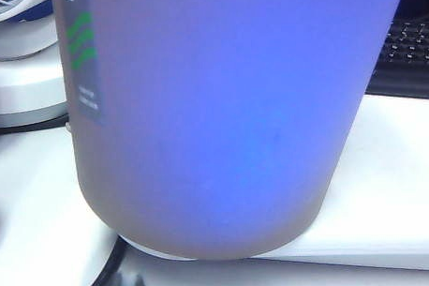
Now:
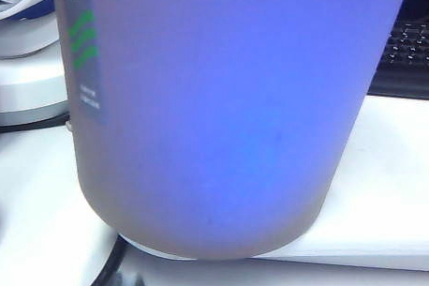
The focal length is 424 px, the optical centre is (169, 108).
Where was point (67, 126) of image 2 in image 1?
[67, 127]
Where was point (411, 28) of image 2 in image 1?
[411, 27]
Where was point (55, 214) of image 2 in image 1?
[55, 215]
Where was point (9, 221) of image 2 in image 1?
[10, 223]
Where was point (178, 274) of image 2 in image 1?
[178, 274]
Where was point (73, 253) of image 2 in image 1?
[73, 254]
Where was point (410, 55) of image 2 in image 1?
[409, 54]
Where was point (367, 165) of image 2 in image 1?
[367, 164]
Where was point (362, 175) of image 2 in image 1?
[361, 175]
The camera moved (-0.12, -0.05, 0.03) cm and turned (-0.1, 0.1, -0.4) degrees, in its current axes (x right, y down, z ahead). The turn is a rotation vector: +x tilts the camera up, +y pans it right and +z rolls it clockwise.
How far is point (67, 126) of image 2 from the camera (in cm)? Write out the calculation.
Same point in image 1: (67, 127)
Lens distortion: small
With the camera's turn undone = (67, 127) rotated by (0.1, -0.1, 0.4) degrees = (66, 126)
Shift in x = 66 − 67 = -1 px, too small to triangulate
Depth by eye ≈ 43.4 cm
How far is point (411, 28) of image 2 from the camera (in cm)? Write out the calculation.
Same point in image 1: (411, 27)
Lens distortion: small
With the camera's turn undone = (411, 27) rotated by (0.1, -0.1, 0.4) degrees = (411, 28)
Shift in x = 411 − 411 = 0 px, too small to triangulate
Depth by eye ≈ 47.2 cm
